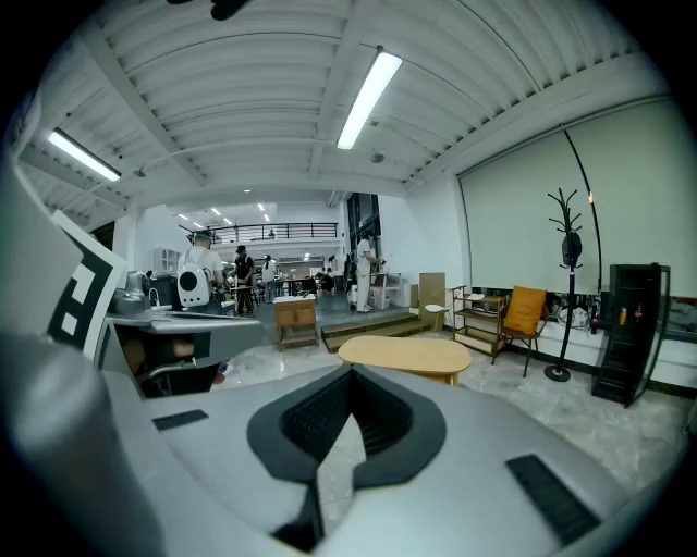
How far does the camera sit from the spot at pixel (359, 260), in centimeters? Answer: ~318 cm
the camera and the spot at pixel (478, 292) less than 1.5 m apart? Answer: no
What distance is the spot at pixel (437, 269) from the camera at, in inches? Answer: ~107 in
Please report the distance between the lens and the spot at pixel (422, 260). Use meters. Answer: ~3.06 m
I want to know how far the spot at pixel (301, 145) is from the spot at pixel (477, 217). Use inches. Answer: ~109 in
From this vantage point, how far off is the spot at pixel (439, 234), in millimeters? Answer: ~2570 mm
